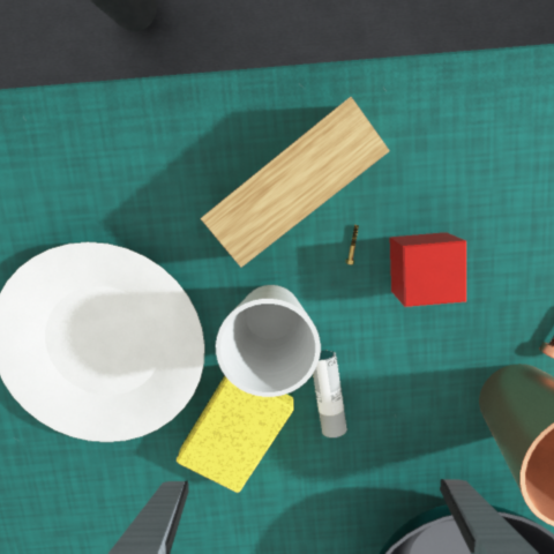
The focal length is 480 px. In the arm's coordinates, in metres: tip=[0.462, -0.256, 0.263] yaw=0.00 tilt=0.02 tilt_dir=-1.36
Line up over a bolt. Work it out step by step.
Bolt: pixel (352, 246)
Where the gripper would land: (297, 308)
Offset right in the image ≈ 0.044 m
Offset up in the image ≈ 0.042 m
Image right, in the arm's axes = (cos(yaw), sin(yaw)) = (cos(0.00), sin(0.00)) = (1.000, 0.000)
Image up, in the arm's axes = (-sin(yaw), cos(yaw)) = (0.000, 1.000)
Move = offset right × image right + offset up × image up = 0.044 × (1.000, 0.000) + 0.042 × (0.000, 1.000) = (0.044, 0.042) m
Goal = tip + move = (0.462, -0.256) + (0.044, 0.042) = (0.506, -0.214) m
Distance to move = √(0.044² + 0.042²) = 0.061 m
Lined up already (within 0.02 m)? 0.061 ≥ 0.02, so no
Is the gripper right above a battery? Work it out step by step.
Battery: pixel (329, 395)
Where the gripper would land: (297, 308)
Offset right in the image ≈ 0.027 m
Offset up in the image ≈ -0.079 m
Image right, in the arm's axes = (cos(yaw), sin(yaw)) = (cos(0.00), sin(0.00)) = (1.000, 0.000)
Image up, in the arm's axes = (-sin(yaw), cos(yaw)) = (0.000, 1.000)
Move = offset right × image right + offset up × image up = 0.027 × (1.000, 0.000) + (-0.079) × (0.000, 1.000) = (0.027, -0.079) m
Goal = tip + move = (0.462, -0.256) + (0.027, -0.079) = (0.489, -0.335) m
Distance to move = √(0.027² + (-0.079)²) = 0.083 m
Lined up (within 0.02 m)? 0.083 ≥ 0.02, so no
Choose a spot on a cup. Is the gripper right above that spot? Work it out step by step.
Cup: pixel (268, 343)
Where the gripper would land: (297, 308)
Offset right in the image ≈ -0.023 m
Offset up in the image ≈ -0.038 m
Image right, in the arm's axes = (cos(yaw), sin(yaw)) = (cos(0.00), sin(0.00)) = (1.000, 0.000)
Image up, in the arm's axes = (-sin(yaw), cos(yaw)) = (0.000, 1.000)
Move = offset right × image right + offset up × image up = -0.023 × (1.000, 0.000) + (-0.038) × (0.000, 1.000) = (-0.023, -0.038) m
Goal = tip + move = (0.462, -0.256) + (-0.023, -0.038) = (0.439, -0.294) m
Distance to move = √((-0.023)² + (-0.038)²) = 0.044 m
Lined up (within 0.02 m)? 0.044 ≥ 0.02, so no
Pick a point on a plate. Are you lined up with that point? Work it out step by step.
Plate: pixel (97, 342)
Where the gripper would land: (297, 308)
Offset right in the image ≈ -0.164 m
Offset up in the image ≈ -0.039 m
Image right, in the arm's axes = (cos(yaw), sin(yaw)) = (cos(0.00), sin(0.00)) = (1.000, 0.000)
Image up, in the arm's axes = (-sin(yaw), cos(yaw)) = (0.000, 1.000)
Move = offset right × image right + offset up × image up = -0.164 × (1.000, 0.000) + (-0.039) × (0.000, 1.000) = (-0.164, -0.039) m
Goal = tip + move = (0.462, -0.256) + (-0.164, -0.039) = (0.298, -0.295) m
Distance to move = √((-0.164)² + (-0.039)²) = 0.169 m
Lined up (within 0.02 m)? 0.169 ≥ 0.02, so no
